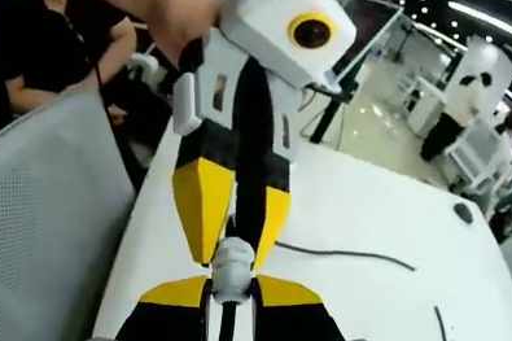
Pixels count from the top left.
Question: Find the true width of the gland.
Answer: approx. 0.7 inches

